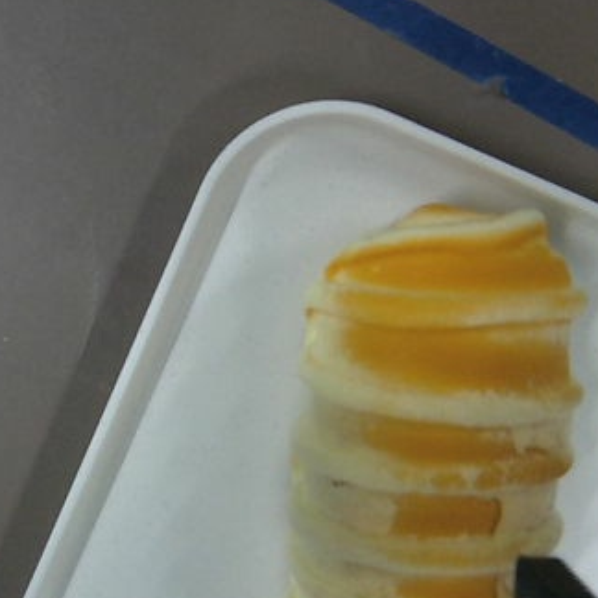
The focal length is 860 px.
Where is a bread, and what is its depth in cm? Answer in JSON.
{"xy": [440, 436], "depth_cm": 19.0}
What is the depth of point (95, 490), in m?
0.234
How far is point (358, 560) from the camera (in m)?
0.197
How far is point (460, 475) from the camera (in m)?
0.190
